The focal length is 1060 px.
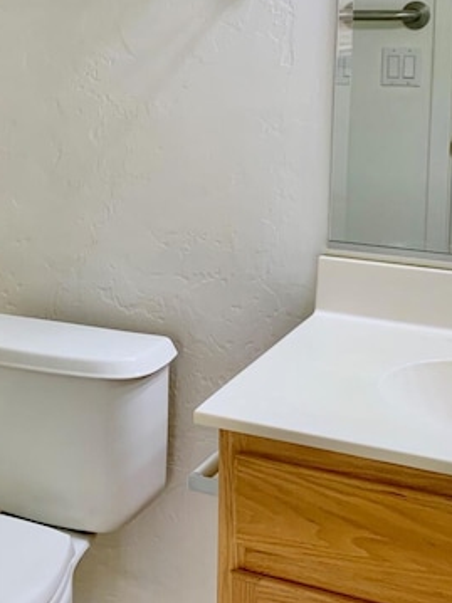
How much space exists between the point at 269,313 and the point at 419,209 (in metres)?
0.33

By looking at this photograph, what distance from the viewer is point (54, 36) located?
6.39ft

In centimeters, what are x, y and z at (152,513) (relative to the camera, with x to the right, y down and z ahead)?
(-15, 41, 210)

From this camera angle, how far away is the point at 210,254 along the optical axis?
194cm

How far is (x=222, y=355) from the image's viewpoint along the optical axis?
1.98 m

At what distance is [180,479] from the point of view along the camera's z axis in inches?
81.2

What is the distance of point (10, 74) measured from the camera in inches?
78.8

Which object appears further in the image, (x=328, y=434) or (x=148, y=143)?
(x=148, y=143)

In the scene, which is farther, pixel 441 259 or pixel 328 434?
pixel 441 259

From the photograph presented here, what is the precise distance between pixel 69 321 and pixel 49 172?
30cm

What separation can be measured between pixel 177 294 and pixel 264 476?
2.03ft

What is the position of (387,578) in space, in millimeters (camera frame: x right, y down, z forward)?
(197, 342, 1394)

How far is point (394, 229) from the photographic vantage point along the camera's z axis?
1812mm

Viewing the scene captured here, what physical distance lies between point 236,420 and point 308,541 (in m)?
0.19

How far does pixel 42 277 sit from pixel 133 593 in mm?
651

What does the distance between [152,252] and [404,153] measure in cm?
50

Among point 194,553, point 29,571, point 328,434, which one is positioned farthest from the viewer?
point 194,553

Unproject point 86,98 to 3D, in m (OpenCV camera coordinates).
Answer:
(-0.26, -0.38, 1.95)

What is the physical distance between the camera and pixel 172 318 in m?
1.99

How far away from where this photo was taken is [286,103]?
1818mm

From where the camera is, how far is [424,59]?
1.73 metres

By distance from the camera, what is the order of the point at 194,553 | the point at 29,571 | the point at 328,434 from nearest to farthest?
the point at 328,434
the point at 29,571
the point at 194,553
